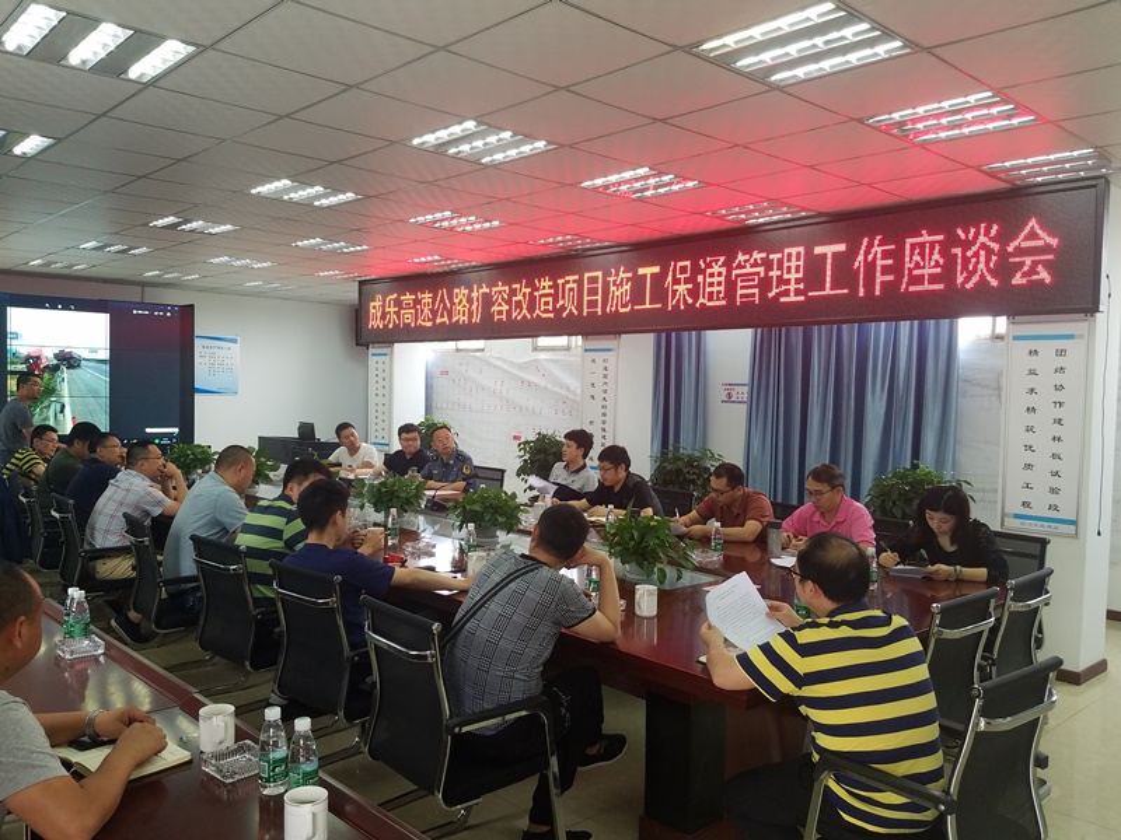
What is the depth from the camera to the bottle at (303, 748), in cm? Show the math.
Opposite edges: (303, 716), (303, 785)
Actual span across the line of sight ≈ 15.1 cm
Apparent span = 785 − 716 = 69 px
Focal length ≈ 840 px
Depth = focal length × actual span / apparent span = 840 × 15.1 / 69 = 183.8 cm
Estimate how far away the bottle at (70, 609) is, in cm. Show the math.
Opposite edges: (73, 587), (69, 638)
Actual span across the line of sight ≈ 17.7 cm
Apparent span = √((73 − 69)² + (638 − 587)²) = 51 px
Depth = focal length × actual span / apparent span = 840 × 17.7 / 51 = 291.5 cm
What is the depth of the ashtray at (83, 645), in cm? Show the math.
Opposite edges: (55, 651), (105, 644)
Actual span across the line of sight ≈ 16.0 cm
Apparent span = √((105 − 55)² + (651 − 644)²) = 50 px
Depth = focal length × actual span / apparent span = 840 × 16.0 / 50 = 268.8 cm
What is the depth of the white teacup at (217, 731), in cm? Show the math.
Opposite edges: (216, 703), (216, 751)
Actual span across the line of sight ≈ 11.7 cm
Apparent span = 751 − 703 = 48 px
Depth = focal length × actual span / apparent span = 840 × 11.7 / 48 = 204.8 cm
